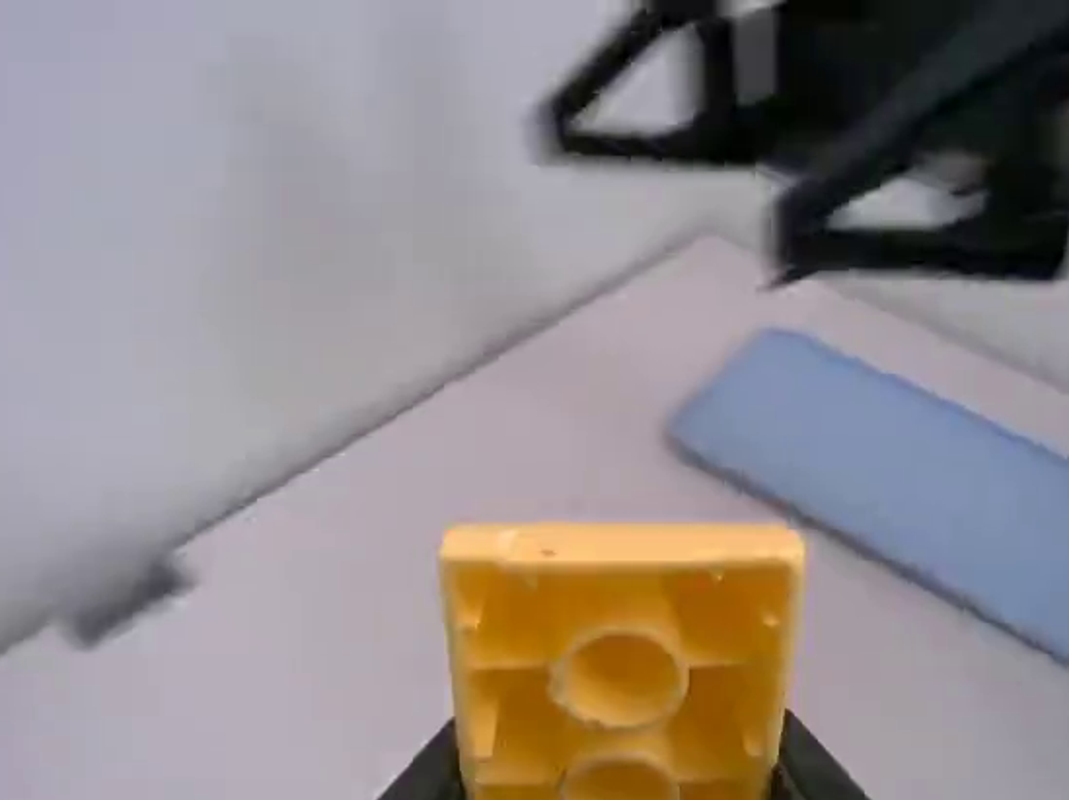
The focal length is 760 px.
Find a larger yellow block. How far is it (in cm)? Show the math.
Location: (620, 653)
Edge pixels: (456, 718), (781, 718)
Size in the image = 781 - 456 = 325 px
True size: about 3.3 cm
Distance = focal length * true size / size in the image = 760 * 3.3 / 325 = 7.7 cm
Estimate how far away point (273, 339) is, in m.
0.478
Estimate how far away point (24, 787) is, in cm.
34.8
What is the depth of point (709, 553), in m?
0.071
